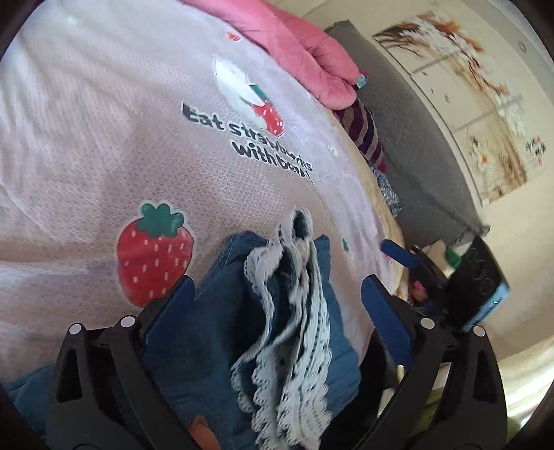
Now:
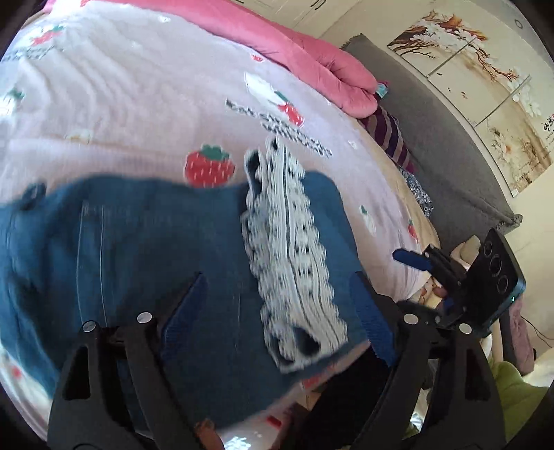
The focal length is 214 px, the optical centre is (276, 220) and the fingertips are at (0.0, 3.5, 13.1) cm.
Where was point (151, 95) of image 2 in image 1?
[65, 112]
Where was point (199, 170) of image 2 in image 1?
[139, 266]
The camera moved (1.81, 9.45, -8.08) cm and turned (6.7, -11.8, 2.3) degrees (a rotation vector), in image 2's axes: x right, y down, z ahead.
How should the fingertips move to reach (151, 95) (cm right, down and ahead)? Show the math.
In image 1: (65, 112)
Lens distortion: too large to triangulate
Depth by eye ≈ 19.8 cm
Right of the camera ≈ -15.6 cm
Down from the camera ≈ -15.7 cm
From the fingertips = (right, down, depth) − fingertips = (-15.6, -15.7, 19.8) − (0.0, 3.5, 13.1) = (-15.6, -19.2, 6.7) cm
Between the fingers? no
